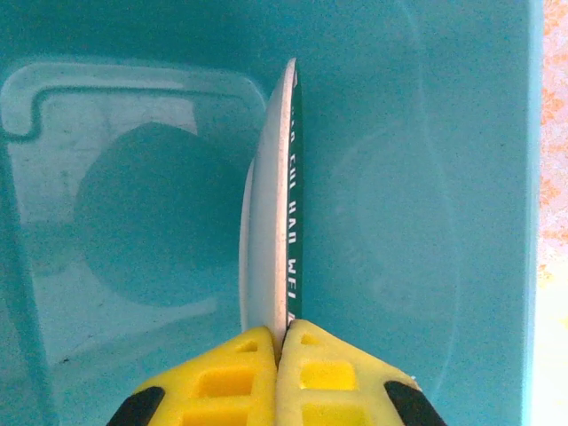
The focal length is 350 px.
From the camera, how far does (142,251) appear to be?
0.754 ft

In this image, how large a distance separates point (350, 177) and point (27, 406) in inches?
9.37

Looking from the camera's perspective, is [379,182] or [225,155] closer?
[379,182]

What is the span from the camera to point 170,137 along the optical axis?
23.5cm

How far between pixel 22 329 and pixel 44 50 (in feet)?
0.507

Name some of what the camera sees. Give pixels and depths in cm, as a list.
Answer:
- bin floor [417,177]: 19.7 cm
- plate [282,213]: 8.7 cm

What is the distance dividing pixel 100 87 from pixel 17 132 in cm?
5.2

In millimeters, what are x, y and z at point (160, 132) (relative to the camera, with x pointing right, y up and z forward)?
(-79, 54, 231)

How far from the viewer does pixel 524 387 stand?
6.78 inches

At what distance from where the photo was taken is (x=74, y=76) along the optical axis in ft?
0.653

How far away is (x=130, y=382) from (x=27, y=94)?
18.7cm

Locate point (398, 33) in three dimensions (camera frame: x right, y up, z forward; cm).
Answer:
(6.1, 9.3, 17.8)

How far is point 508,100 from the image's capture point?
0.157 m

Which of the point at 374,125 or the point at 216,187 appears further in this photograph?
the point at 216,187

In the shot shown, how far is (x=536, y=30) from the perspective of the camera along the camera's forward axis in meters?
0.148

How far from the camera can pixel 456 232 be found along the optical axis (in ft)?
0.607

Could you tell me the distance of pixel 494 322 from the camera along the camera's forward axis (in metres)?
0.177

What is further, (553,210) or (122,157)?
(553,210)
